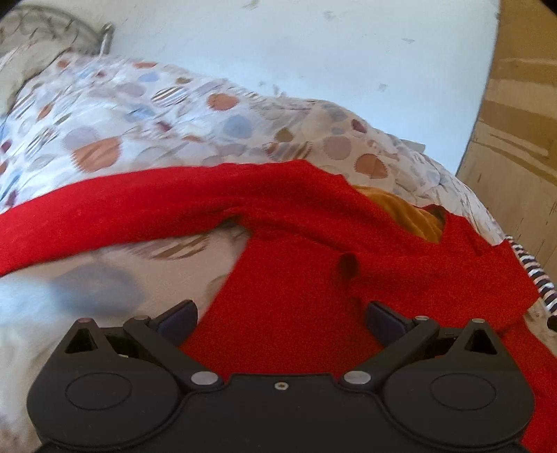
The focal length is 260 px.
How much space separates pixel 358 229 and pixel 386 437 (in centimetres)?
24.0

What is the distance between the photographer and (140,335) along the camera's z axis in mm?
79

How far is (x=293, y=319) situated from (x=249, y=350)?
3.7cm

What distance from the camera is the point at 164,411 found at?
0.145ft

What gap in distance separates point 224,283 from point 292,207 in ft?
0.406

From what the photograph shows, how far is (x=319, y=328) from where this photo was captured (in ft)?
0.523

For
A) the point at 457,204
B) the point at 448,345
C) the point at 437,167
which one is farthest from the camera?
the point at 437,167

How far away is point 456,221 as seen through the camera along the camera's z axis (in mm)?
361

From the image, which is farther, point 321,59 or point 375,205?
point 321,59

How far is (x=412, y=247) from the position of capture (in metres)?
0.268

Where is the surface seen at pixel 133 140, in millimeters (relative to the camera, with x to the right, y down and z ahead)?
(-212, -143, 307)

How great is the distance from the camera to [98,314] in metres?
0.132

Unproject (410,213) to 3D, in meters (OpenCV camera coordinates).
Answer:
(0.174, -0.038, 0.324)

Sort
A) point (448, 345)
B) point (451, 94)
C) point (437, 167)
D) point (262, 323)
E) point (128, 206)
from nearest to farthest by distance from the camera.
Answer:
point (448, 345) → point (262, 323) → point (128, 206) → point (437, 167) → point (451, 94)

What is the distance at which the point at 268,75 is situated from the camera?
46.07 inches

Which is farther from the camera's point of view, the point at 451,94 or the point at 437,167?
the point at 451,94

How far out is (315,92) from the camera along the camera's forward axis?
119.9 cm

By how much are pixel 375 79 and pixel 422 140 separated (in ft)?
1.420

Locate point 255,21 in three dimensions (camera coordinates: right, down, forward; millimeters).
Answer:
(-142, -1158, 1008)

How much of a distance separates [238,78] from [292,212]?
50.19 inches

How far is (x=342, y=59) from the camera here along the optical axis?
108.3 cm

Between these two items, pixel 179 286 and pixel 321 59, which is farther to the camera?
pixel 321 59

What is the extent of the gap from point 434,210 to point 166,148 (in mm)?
426
